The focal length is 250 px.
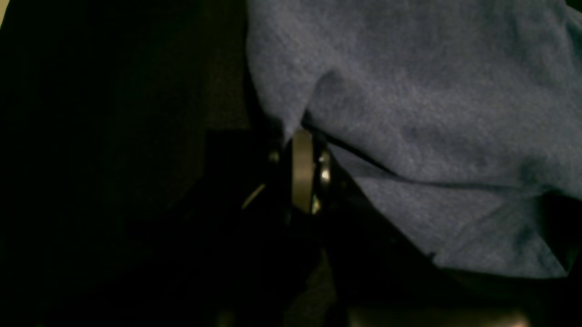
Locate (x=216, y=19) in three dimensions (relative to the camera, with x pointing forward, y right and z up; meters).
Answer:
(0.205, -0.066, 0.122)

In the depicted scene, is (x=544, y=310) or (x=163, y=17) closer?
(x=544, y=310)

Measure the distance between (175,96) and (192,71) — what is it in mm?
24

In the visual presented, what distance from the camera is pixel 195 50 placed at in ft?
0.662

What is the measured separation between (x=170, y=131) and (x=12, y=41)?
19.2 cm

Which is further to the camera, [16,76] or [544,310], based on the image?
[16,76]

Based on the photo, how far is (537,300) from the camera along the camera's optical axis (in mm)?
150

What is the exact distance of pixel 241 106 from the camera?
0.628 feet

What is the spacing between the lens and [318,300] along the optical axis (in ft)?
0.522

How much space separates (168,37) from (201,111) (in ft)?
0.242

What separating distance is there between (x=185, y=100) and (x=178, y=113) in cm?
1.2

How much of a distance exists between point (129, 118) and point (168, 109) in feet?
0.107

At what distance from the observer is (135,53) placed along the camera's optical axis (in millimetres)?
206

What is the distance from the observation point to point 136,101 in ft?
0.656

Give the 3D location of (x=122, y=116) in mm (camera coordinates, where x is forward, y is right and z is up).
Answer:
(198, -140, 40)

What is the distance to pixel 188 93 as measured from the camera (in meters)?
0.197

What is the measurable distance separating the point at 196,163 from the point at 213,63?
82mm

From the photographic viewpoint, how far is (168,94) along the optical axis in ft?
0.651

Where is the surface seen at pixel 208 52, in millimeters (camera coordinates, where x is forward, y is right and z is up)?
(201, -71, 93)

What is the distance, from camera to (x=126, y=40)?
209 mm
